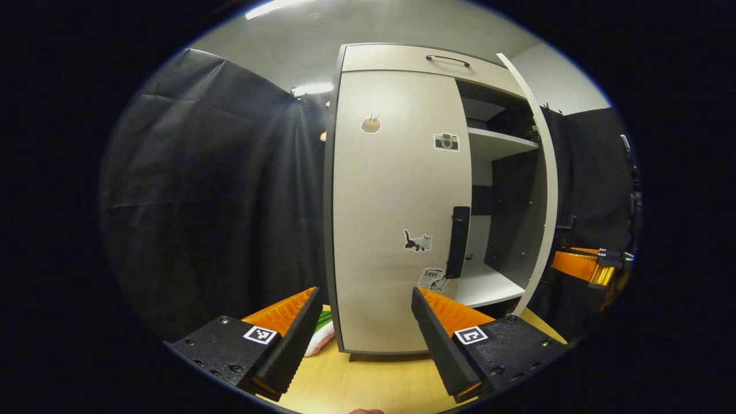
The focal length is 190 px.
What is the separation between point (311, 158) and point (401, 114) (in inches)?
30.38

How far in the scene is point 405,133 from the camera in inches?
11.44

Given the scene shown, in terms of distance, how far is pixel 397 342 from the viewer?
34.6cm

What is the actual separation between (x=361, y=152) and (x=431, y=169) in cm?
12.3

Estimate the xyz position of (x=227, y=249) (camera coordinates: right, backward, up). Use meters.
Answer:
(-0.528, -0.532, -0.174)

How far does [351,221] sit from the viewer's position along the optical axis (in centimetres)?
31.1

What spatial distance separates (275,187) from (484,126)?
1.00m

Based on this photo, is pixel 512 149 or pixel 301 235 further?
pixel 301 235

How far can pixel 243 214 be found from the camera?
62.7 centimetres

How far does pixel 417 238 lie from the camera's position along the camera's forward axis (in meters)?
0.31

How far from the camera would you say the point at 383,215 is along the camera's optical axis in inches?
12.09

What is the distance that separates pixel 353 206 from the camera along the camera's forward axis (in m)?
0.31

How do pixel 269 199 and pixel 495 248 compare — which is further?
pixel 269 199

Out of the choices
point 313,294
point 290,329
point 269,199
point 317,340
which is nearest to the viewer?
point 290,329

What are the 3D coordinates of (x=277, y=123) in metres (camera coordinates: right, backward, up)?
(-0.466, -0.776, 0.507)

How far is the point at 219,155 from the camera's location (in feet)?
1.55

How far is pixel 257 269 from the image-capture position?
0.70 metres

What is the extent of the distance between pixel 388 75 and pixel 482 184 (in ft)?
1.67

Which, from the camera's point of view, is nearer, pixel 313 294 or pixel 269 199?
pixel 313 294

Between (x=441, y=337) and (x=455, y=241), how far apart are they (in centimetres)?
22.6

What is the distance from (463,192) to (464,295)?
0.33 metres

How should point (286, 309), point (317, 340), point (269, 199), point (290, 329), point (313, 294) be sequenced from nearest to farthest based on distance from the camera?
point (290, 329) → point (286, 309) → point (313, 294) → point (317, 340) → point (269, 199)

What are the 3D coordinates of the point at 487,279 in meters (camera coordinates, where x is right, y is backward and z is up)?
(0.381, -0.452, -0.253)
